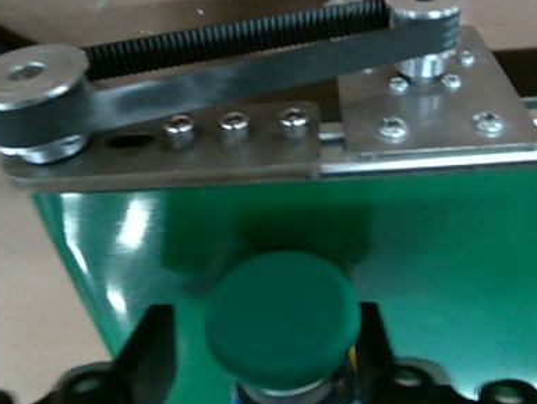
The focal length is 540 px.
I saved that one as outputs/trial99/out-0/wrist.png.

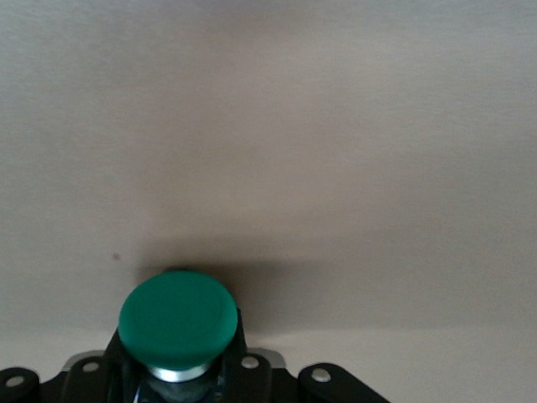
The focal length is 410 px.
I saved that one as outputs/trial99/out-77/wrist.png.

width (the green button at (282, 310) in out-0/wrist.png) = 1.5 inches
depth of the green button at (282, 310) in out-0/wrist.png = 5.3 inches
